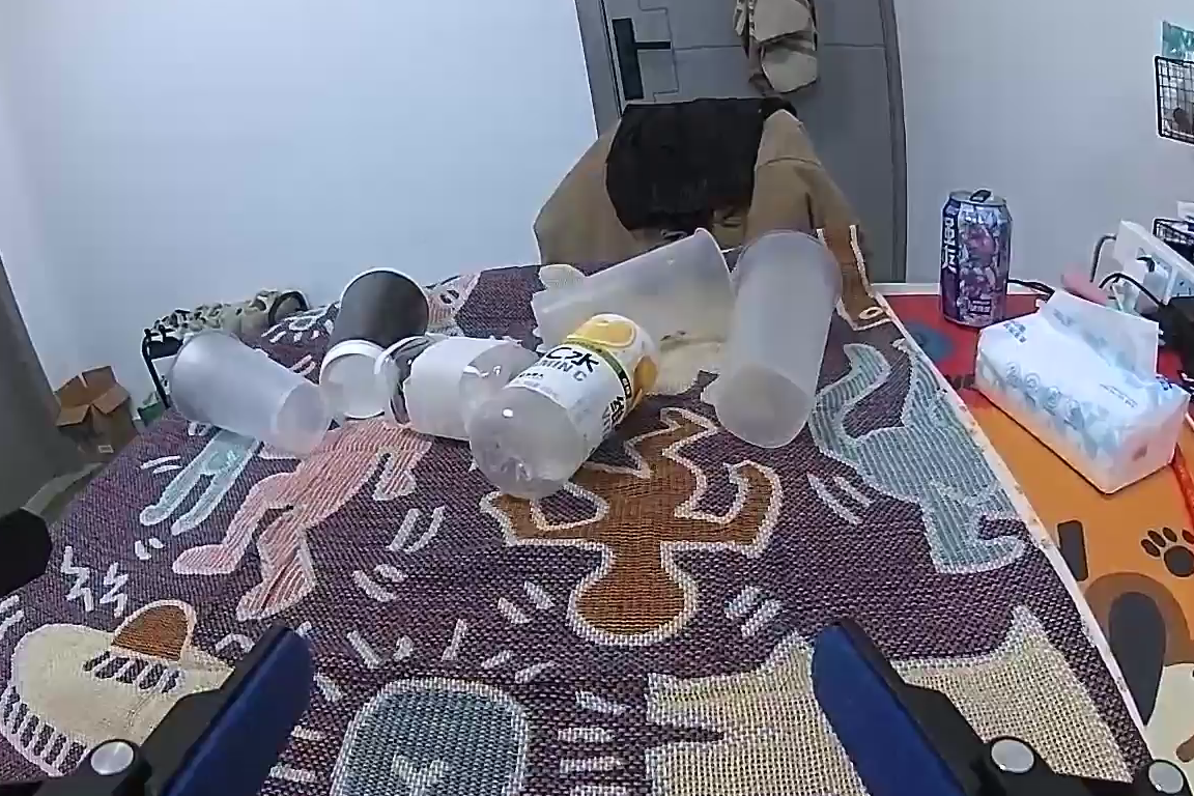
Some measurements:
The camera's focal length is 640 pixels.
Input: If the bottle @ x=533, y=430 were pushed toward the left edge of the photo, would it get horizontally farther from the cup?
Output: yes
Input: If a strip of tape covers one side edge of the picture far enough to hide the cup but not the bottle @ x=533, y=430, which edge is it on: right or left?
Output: right
